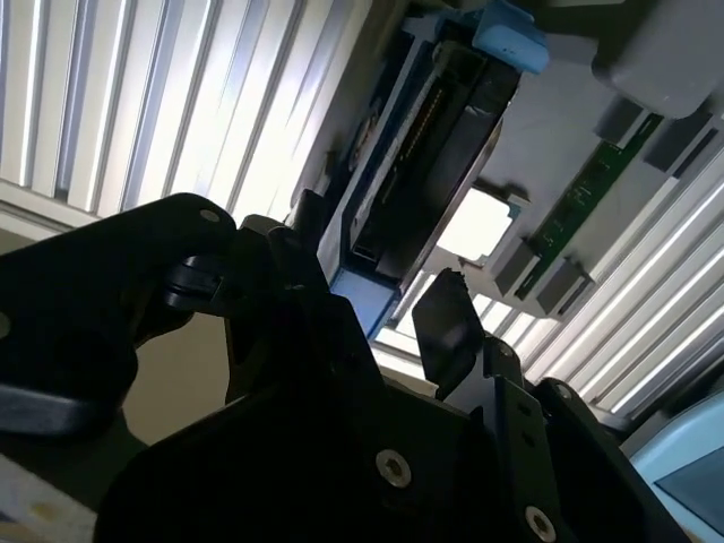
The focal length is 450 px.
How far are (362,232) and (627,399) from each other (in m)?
0.363

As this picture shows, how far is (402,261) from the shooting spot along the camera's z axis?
0.438ft

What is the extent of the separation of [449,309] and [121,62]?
0.232 meters

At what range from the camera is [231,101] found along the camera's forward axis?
255mm

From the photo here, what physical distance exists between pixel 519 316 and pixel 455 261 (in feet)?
0.260

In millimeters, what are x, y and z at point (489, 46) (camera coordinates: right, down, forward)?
(28, -50, 97)

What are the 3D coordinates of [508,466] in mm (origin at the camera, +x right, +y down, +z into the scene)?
(24, 31, 72)

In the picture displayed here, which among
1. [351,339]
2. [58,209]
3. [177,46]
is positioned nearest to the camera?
[351,339]

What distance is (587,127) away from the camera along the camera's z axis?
257 mm

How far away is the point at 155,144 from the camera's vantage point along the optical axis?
0.877 feet

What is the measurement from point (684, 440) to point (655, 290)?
0.128m

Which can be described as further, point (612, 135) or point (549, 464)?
point (612, 135)

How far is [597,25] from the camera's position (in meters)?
0.133

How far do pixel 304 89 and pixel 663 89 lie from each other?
0.603 ft

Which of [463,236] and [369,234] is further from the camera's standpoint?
[463,236]

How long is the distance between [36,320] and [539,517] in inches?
3.04

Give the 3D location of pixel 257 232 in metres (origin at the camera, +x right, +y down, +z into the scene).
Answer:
(-0.026, -0.011, 0.111)

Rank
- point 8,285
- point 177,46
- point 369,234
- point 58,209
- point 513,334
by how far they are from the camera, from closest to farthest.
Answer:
point 8,285 < point 369,234 < point 177,46 < point 58,209 < point 513,334

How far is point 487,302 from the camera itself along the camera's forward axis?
32.9 cm

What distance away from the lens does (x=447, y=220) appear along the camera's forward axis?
130mm

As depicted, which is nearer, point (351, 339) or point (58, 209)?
point (351, 339)

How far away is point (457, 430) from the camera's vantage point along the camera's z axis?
0.084 metres

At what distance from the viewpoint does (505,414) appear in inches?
3.31
